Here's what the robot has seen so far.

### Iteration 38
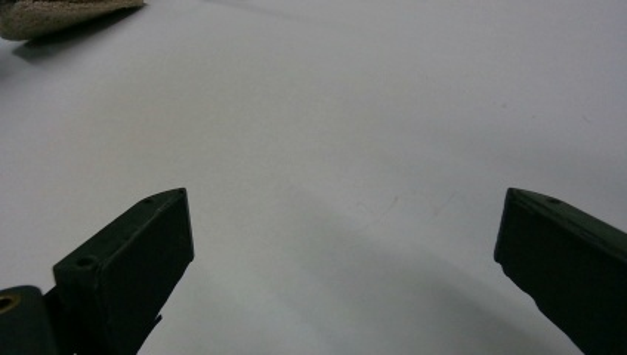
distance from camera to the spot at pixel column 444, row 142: 16.3 cm
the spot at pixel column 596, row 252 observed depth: 6.3 cm
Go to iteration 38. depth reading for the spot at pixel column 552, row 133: 15.2 cm

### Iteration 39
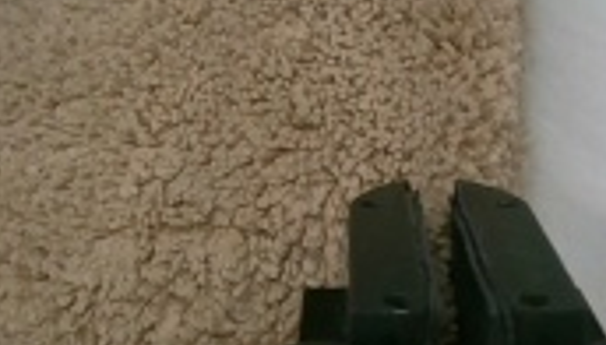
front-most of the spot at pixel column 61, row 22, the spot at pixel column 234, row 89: The spot at pixel column 234, row 89

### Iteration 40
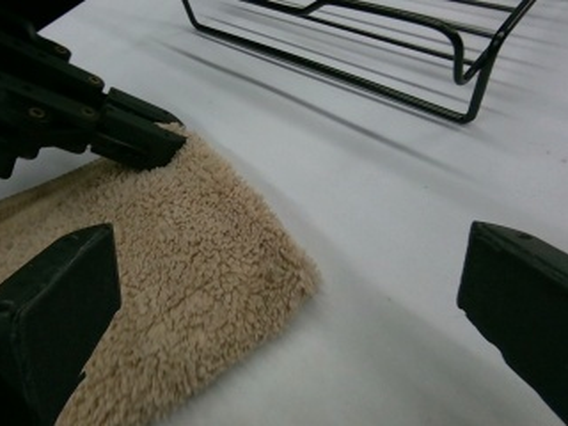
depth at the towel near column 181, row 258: 15.2 cm
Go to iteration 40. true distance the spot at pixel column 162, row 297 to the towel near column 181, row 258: 1.7 cm
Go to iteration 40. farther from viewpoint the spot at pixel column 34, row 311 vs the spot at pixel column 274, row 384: The spot at pixel column 274, row 384
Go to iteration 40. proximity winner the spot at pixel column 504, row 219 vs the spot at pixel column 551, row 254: The spot at pixel column 551, row 254
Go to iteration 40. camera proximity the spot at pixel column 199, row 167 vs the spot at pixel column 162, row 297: The spot at pixel column 162, row 297
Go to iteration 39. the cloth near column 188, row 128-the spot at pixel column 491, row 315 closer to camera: The spot at pixel column 491, row 315
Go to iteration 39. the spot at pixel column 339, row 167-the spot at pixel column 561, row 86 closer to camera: The spot at pixel column 339, row 167
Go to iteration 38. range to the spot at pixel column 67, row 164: 22.2 cm
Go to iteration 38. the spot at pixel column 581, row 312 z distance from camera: 6.7 cm
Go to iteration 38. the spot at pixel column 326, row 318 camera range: 12.6 cm
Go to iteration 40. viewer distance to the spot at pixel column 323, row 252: 15.8 cm
